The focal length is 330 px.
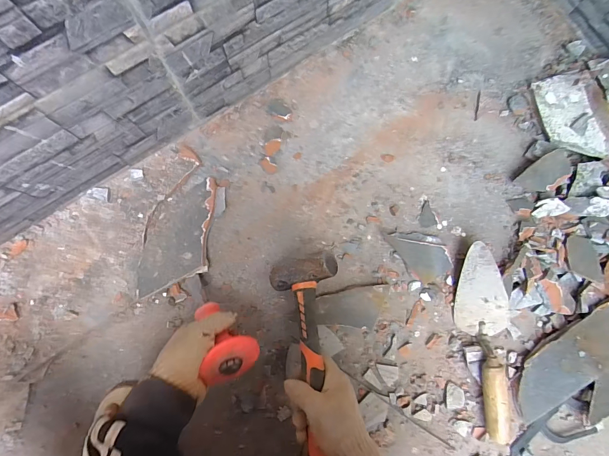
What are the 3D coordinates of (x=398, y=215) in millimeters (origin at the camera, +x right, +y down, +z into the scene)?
(160, -20, 561)

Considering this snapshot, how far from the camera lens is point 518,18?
59.1 cm

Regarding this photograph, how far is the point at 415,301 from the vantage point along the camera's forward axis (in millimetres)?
534

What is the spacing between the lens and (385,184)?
1.846 ft

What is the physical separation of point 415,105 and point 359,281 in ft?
1.053

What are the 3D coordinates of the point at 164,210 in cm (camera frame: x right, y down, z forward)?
(-22.3, -2.8, 53.7)

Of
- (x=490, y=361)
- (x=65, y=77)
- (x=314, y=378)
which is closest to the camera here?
(x=65, y=77)

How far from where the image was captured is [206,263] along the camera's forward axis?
520mm

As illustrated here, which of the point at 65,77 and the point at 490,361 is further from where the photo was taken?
the point at 490,361

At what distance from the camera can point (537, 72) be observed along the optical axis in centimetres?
57.3

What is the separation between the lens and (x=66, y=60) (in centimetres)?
32.6

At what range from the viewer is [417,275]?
53.5 centimetres

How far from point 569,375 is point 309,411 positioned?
1.363 feet

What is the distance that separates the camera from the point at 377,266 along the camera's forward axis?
543mm

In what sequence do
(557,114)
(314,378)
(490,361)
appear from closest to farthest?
(314,378) → (490,361) → (557,114)

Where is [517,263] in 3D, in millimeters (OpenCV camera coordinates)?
(343, 57, 525)

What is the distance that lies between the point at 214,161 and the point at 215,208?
8.2cm

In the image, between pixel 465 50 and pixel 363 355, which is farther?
pixel 465 50

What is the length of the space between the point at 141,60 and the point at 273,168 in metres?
0.232

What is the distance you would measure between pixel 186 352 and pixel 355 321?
263mm

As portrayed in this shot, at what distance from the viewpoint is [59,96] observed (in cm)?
35.6

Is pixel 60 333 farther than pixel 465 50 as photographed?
No

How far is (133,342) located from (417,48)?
2.225 ft
